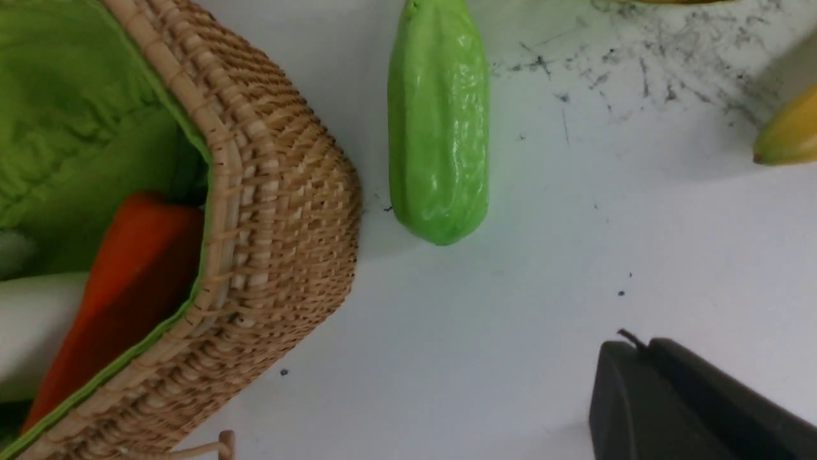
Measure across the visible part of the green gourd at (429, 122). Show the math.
Actual span ≈ 4.4 cm
Endpoints: (388, 122), (488, 122)
Span in pixels = 488 − 388 = 100 px
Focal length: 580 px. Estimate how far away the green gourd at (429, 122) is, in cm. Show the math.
Depth = focal length × actual span / span in pixels = 580 × 4.4 / 100 = 25.5 cm
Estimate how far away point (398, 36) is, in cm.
25.2
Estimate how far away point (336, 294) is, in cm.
27.1
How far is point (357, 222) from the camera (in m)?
0.293
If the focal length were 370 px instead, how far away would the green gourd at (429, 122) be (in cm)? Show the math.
Depth = focal length × actual span / span in pixels = 370 × 4.4 / 100 = 16.3 cm
